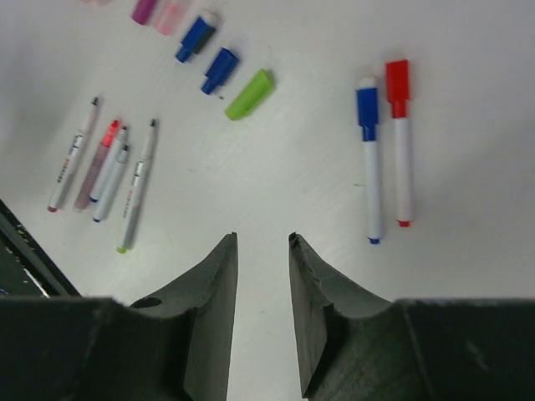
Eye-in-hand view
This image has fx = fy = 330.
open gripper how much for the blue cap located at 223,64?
Approximately 1.5 cm
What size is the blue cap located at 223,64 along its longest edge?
Approximately 3.5 cm
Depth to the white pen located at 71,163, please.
Approximately 30.5 cm
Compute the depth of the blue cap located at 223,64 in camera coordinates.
Approximately 22.9 cm
